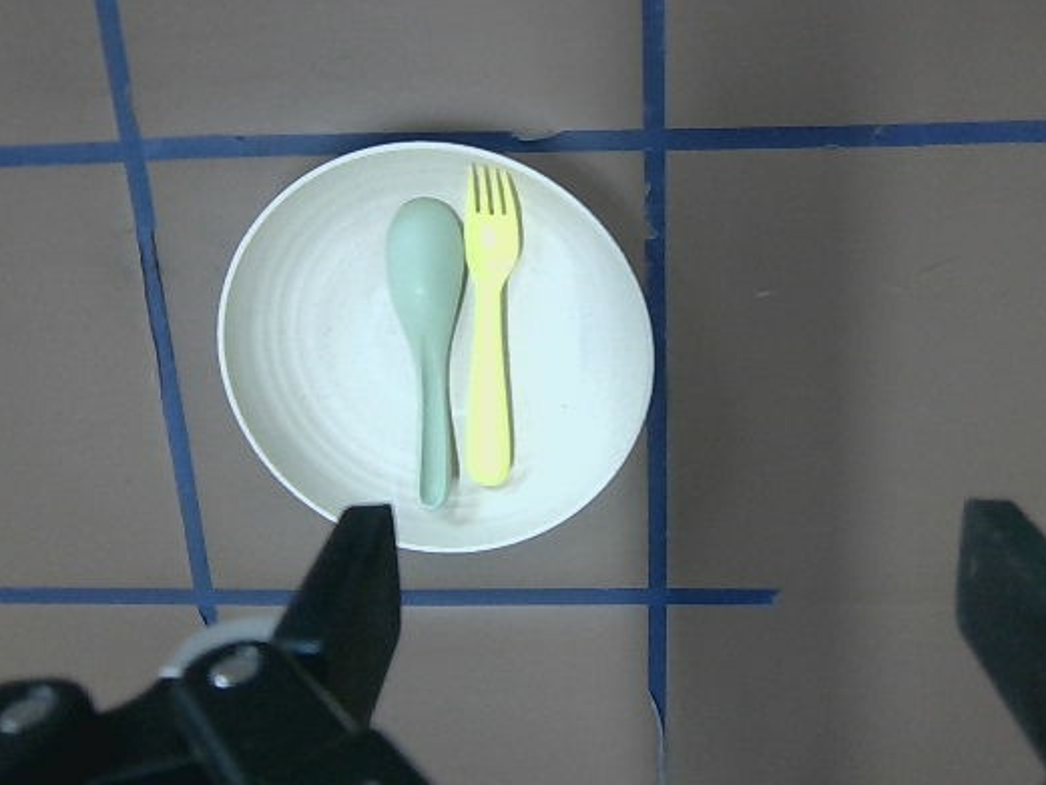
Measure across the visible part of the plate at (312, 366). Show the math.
Real size ≈ 20.1 cm
Edges: (232, 263), (641, 429)
Size in the image = √((641 − 232)² + (429 − 263)²) = 441 px
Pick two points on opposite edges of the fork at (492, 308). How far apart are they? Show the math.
Real size ≈ 15.6 cm
Edges: (491, 486), (494, 167)
Size in the image = √((494 − 491)² + (486 − 167)²) = 319 px
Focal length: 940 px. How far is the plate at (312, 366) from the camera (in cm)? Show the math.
Distance = focal length × real size ÷ size in the image = 940 × 20.1 ÷ 441 = 42.8 cm
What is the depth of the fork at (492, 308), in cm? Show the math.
Distance = focal length × real size ÷ size in the image = 940 × 15.6 ÷ 319 = 46.0 cm
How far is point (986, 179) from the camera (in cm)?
42.5
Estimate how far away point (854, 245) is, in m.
0.435
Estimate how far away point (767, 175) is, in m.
0.427
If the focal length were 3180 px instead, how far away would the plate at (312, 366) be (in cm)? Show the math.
Distance = focal length × real size ÷ size in the image = 3180 × 20.1 ÷ 441 = 144.9 cm
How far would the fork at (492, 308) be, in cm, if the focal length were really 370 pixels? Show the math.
Distance = focal length × real size ÷ size in the image = 370 × 15.6 ÷ 319 = 18.1 cm
